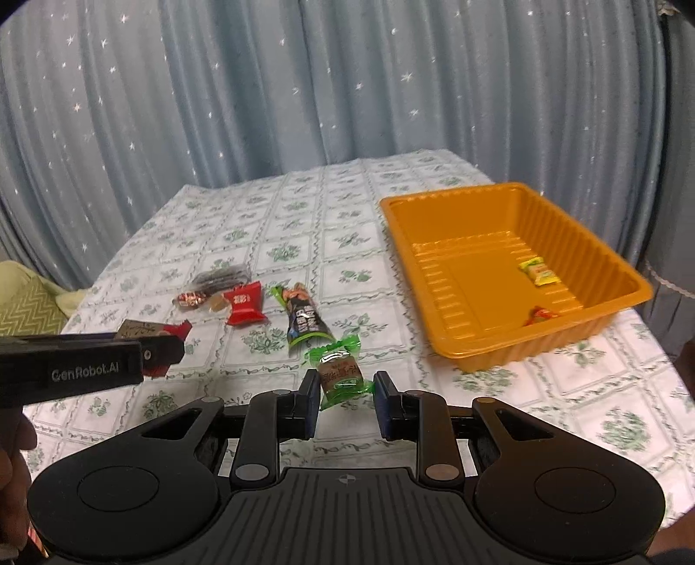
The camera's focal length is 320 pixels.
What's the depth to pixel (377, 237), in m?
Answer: 0.455 m.
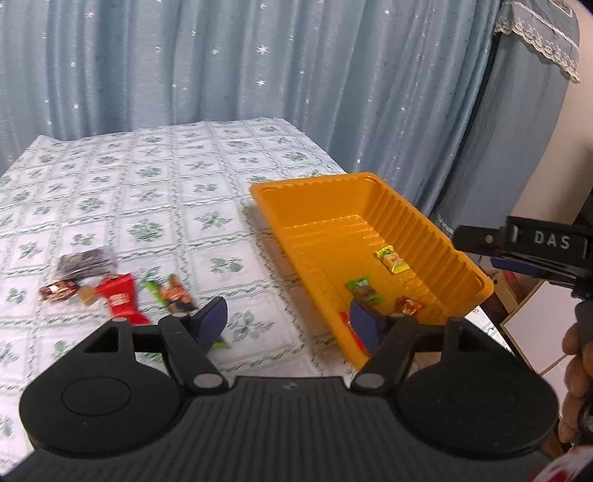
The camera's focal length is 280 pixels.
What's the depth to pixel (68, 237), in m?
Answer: 0.314 m.
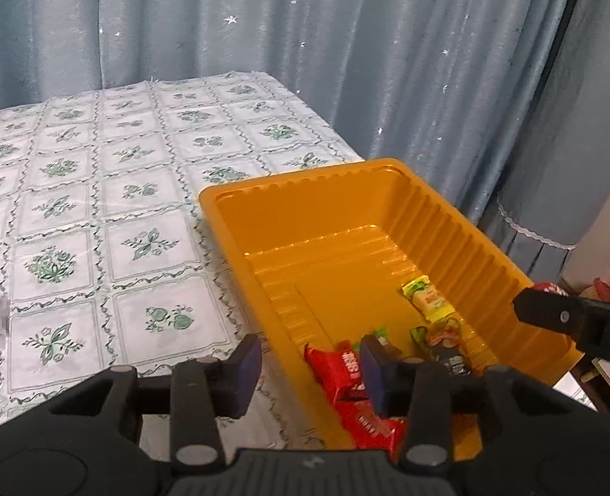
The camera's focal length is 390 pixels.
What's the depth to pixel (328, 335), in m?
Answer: 0.306 m.
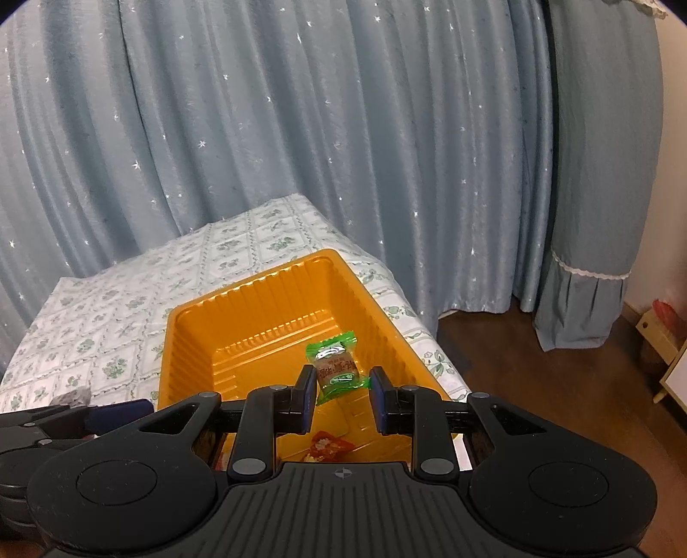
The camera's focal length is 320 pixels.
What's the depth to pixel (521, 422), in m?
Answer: 0.071 m.
